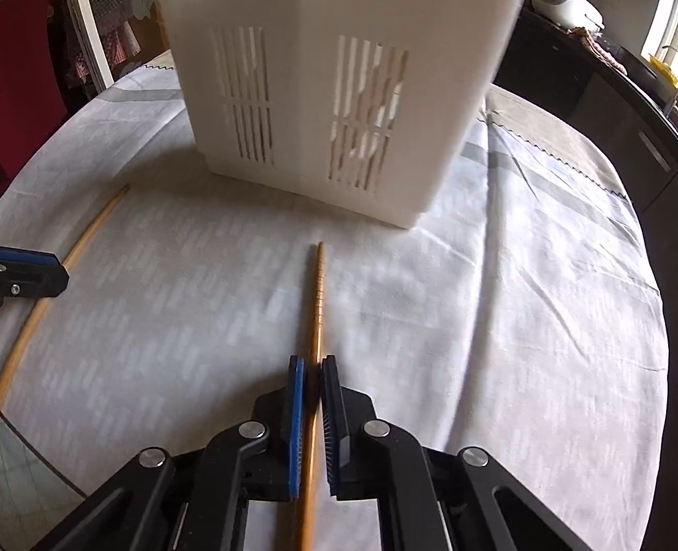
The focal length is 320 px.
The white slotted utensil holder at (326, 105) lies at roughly 12 centimetres from the camera.
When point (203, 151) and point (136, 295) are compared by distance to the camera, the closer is point (136, 295).
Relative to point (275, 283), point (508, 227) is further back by 3 centimetres.
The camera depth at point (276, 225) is 16 centimetres.
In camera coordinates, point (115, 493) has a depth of 5 centimetres.
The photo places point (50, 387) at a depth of 10 centimetres.
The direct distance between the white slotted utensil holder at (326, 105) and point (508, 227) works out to 13 centimetres.
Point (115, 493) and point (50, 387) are 11 centimetres apart.
